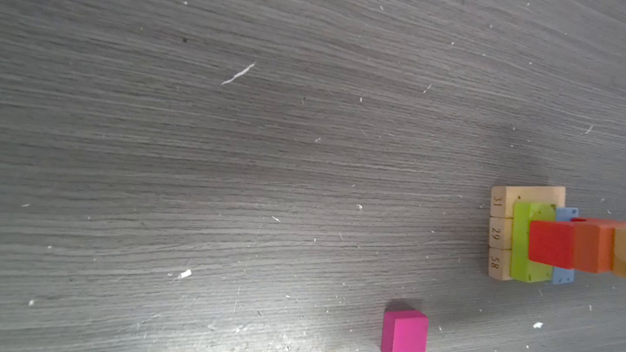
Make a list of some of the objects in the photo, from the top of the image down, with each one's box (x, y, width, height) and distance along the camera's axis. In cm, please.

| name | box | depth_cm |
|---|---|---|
| natural wooden block | [490, 186, 76, 32] | 24.2 |
| green wooden block | [510, 202, 47, 81] | 23.6 |
| blue wooden block | [552, 207, 27, 77] | 24.2 |
| natural wooden block | [489, 217, 24, 32] | 24.5 |
| red cube | [528, 221, 47, 49] | 21.5 |
| natural wooden block | [488, 248, 24, 32] | 24.6 |

